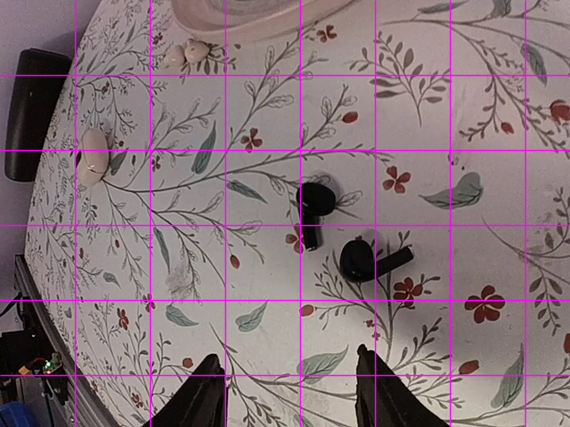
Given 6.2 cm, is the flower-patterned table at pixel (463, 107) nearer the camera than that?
Nope

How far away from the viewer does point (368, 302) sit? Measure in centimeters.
13.0 cm

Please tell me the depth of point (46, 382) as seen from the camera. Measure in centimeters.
34.8 cm

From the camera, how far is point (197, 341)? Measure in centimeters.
17.7 cm

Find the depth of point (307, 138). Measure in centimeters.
15.2 cm

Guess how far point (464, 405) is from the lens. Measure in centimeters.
10.2 cm

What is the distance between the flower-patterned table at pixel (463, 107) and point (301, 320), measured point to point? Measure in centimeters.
12.8 cm

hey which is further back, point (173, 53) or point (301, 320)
Point (173, 53)

